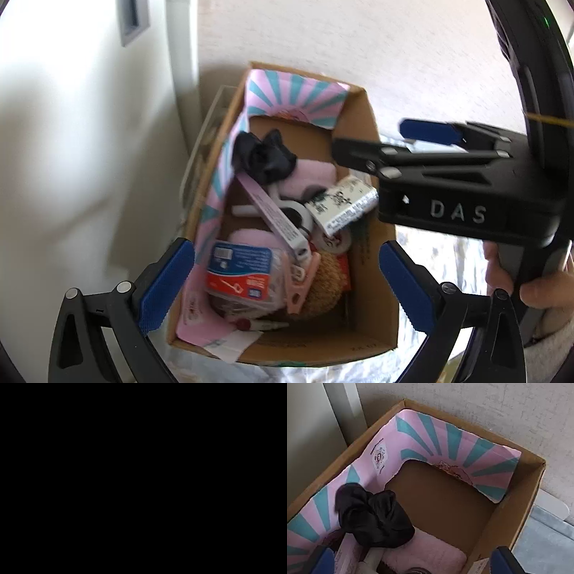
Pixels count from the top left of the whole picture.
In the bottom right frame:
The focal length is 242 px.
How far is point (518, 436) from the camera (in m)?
0.20
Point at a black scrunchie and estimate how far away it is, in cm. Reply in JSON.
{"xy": [375, 515], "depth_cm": 20.7}
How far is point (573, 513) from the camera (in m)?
0.22
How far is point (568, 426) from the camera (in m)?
0.16
